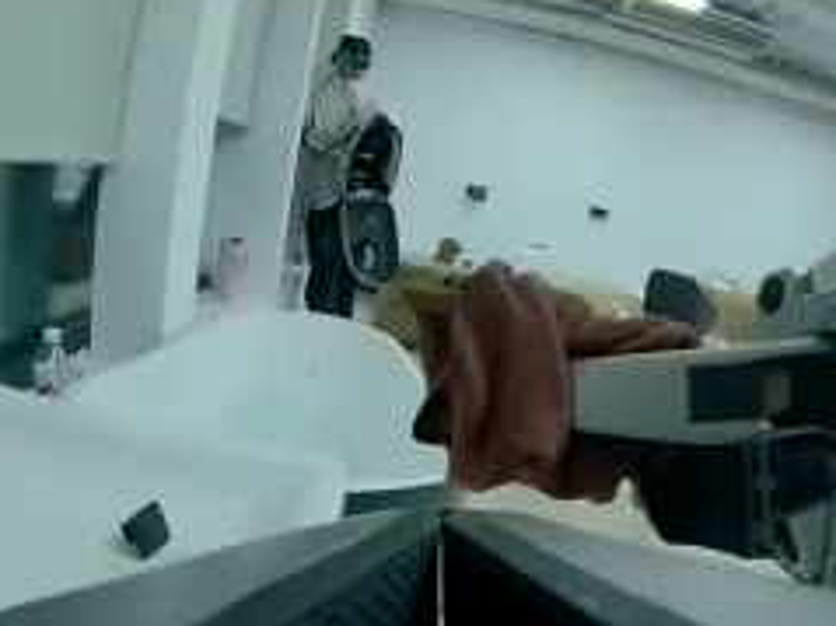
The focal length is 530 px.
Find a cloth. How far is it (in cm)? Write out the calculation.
Location: (505, 344)
Endpoints: (504, 483), (569, 295)
Apparent span = √((569 − 504)² + (483 − 295)²) = 199 px
Physical span ≈ 7.9 cm
Distance from the camera = focal length × physical span ÷ apparent span = 530 × 7.9 ÷ 199 = 21.0 cm
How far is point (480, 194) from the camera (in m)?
4.350
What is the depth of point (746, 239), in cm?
445.1
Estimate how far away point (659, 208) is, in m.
4.399
